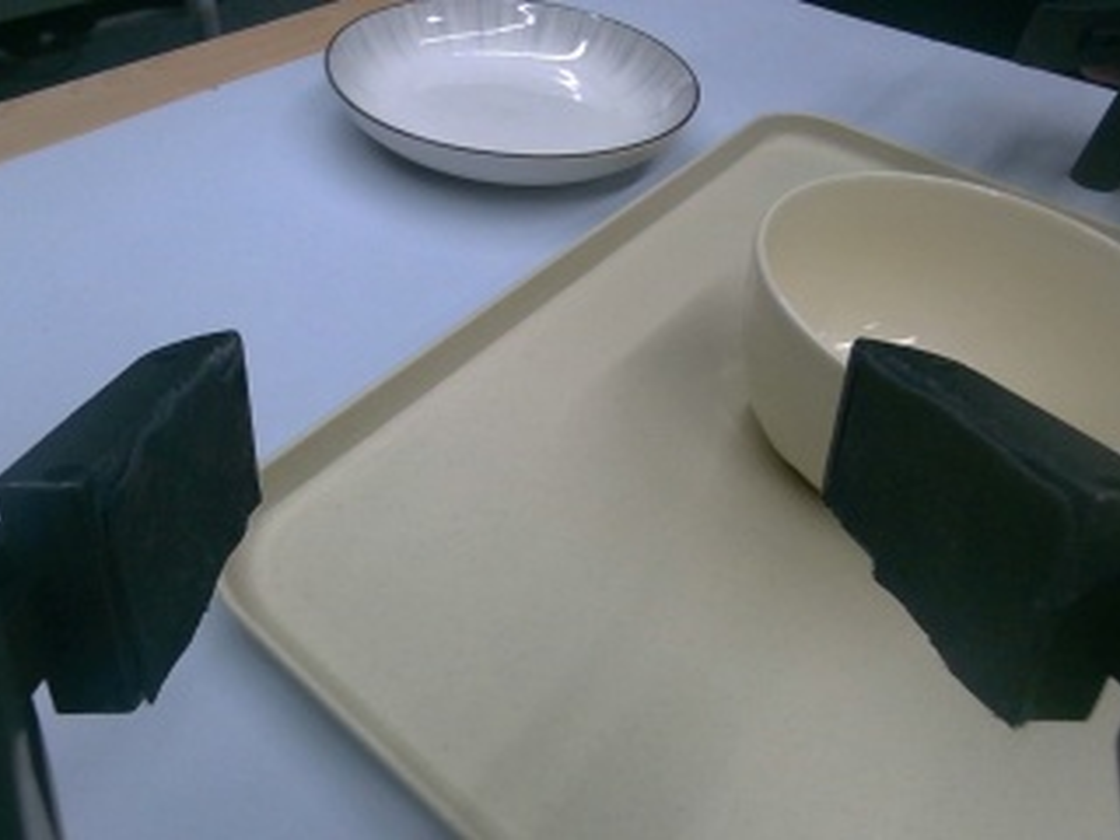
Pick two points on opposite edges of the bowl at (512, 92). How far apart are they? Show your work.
Real size ≈ 17.3 cm
Edge pixels: (337, 92), (698, 92)
Size in pixels = 698 - 337 = 361 px
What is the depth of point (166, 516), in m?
0.076
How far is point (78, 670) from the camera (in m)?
0.070
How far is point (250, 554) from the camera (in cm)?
20.8
